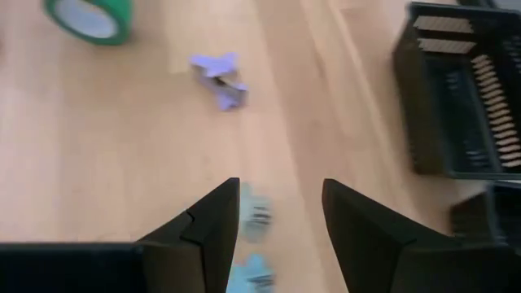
Is the black basket at <485, 216> at a distance of less than 10 cm from the tips of the gripper fingers? True or false?
False.

How close are the fingertips to the green tape roll, distance-wise? No need to be exact.
23 cm.

